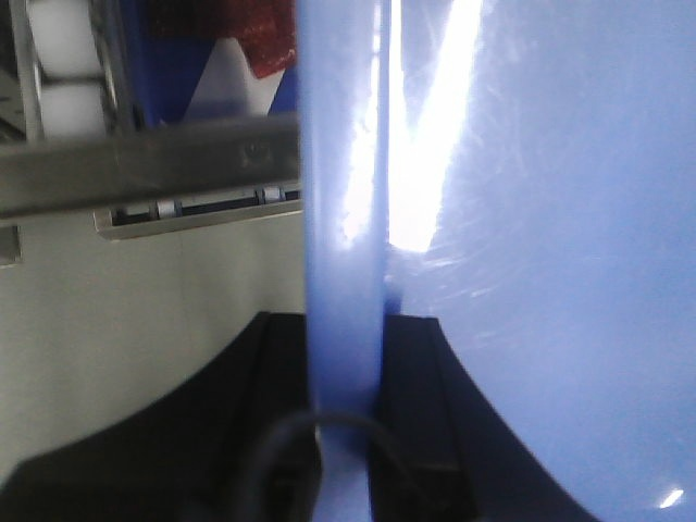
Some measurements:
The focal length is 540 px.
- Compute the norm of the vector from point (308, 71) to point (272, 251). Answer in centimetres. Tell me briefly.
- I get 98.2 cm.
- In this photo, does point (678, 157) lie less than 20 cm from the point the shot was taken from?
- yes
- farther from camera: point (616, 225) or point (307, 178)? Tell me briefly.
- That's point (616, 225).
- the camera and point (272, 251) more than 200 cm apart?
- no
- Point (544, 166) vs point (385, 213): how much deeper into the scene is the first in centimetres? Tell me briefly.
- Close to 5.5 cm.
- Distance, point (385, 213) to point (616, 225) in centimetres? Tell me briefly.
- Best guess: 9.9 cm.
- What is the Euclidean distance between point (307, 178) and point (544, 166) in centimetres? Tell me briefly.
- ~8.3 cm
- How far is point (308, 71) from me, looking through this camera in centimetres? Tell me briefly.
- Roughly 8.0 cm.
